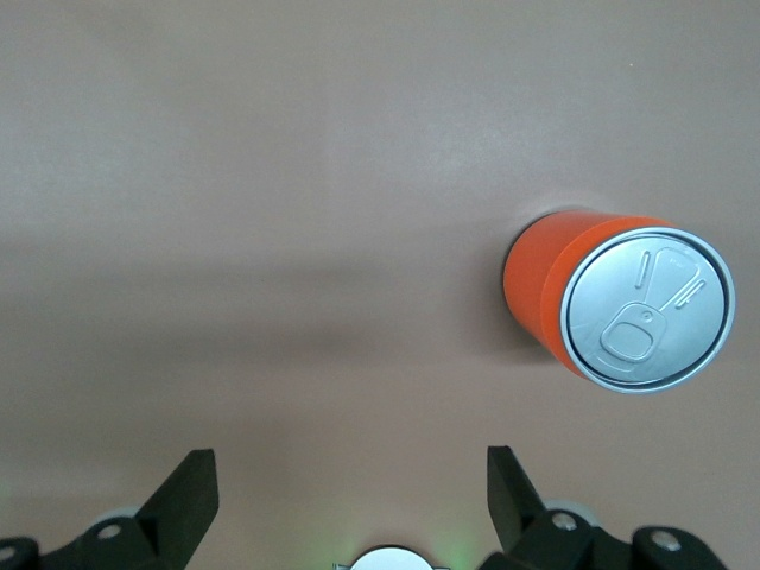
Operator: Ignoring left-right and up-down, how far ahead of the fingers along the tool axis is the orange can?
Robot: 28.3 centimetres
Operator: Aligning with the orange can. Lateral correction? Vertical correction?
Robot: 25.0 centimetres to the right, 1.8 centimetres up
